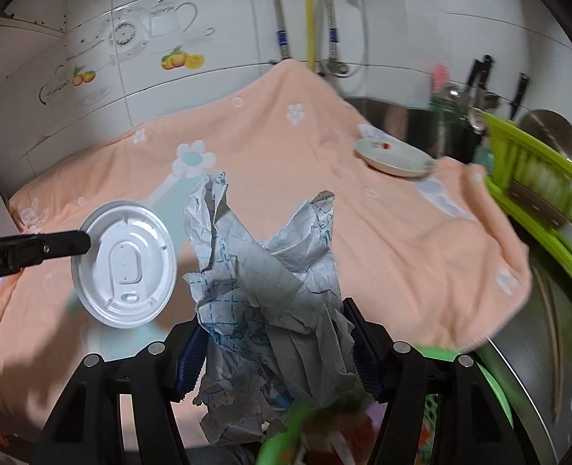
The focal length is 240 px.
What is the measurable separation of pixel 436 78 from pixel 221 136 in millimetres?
579

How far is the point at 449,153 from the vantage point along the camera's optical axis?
0.47m

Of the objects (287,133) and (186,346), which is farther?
(287,133)

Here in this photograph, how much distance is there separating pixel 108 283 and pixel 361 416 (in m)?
0.24

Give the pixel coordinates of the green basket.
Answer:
(278, 438)

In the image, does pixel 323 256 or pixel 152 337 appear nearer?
pixel 323 256

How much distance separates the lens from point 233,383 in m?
0.08

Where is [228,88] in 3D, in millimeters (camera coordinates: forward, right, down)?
(473, -130, -341)

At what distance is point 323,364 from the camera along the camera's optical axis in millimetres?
74

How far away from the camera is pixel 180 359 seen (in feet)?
0.22

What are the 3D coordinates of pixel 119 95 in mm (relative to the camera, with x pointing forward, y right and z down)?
(371, -370, -318)

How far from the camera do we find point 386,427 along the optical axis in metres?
0.04

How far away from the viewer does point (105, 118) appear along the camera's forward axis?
38.3 cm

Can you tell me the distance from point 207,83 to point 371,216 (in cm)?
45.8

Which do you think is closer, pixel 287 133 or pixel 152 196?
pixel 152 196

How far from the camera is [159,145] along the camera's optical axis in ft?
1.48

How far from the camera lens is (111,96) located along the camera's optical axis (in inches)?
14.28

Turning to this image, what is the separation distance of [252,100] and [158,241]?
0.45 metres
